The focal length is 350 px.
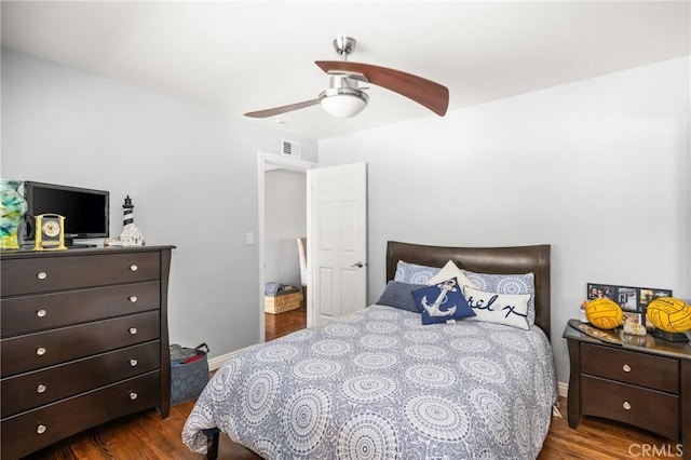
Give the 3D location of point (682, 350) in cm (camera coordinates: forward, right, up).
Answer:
(202, 196, -70)

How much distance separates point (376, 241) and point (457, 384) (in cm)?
242

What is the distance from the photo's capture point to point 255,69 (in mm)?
2480

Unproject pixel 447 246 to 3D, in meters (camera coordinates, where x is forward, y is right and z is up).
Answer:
(3.37, 0.99, -0.16)

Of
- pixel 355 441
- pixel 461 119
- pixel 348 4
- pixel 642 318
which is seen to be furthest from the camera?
pixel 461 119

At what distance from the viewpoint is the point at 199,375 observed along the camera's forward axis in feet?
9.18

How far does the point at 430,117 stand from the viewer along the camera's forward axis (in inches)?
138

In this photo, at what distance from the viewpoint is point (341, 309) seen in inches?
159

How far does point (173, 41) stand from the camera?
2.12 m

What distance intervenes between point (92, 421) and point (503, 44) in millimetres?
3425

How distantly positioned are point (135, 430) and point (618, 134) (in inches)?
157

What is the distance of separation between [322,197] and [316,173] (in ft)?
0.97

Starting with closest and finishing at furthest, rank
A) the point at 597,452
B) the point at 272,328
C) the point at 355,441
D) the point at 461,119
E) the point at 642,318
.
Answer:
the point at 355,441
the point at 597,452
the point at 642,318
the point at 461,119
the point at 272,328

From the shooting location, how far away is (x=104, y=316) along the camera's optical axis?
218 cm

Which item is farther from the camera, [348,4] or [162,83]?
[162,83]

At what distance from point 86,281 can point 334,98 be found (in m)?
1.82

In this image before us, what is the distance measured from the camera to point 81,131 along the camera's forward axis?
2.51 m

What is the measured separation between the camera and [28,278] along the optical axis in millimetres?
1873

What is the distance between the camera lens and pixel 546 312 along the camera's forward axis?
2.77 meters

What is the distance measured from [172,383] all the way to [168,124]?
2.12 m

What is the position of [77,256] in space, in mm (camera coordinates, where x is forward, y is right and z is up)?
(2055, -1584, -156)

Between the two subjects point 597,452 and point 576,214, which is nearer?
point 597,452
